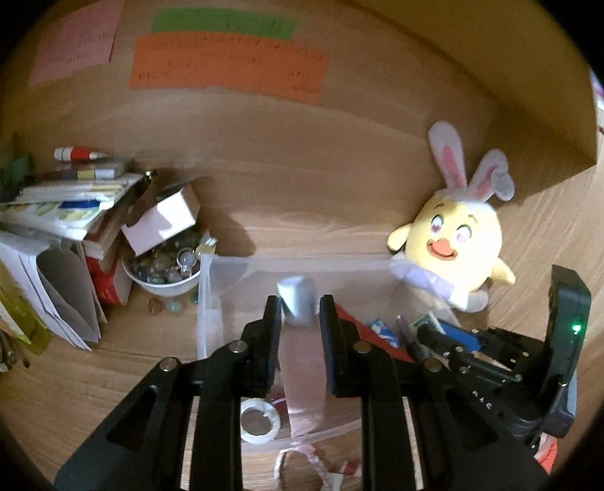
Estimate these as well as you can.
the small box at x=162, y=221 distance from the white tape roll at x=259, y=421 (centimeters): 18.8
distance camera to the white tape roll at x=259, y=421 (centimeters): 14.0
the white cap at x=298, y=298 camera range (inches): 5.2
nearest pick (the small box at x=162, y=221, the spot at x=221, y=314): small box at x=162, y=221
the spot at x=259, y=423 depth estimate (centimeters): 13.8
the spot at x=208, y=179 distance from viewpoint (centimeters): 24.3
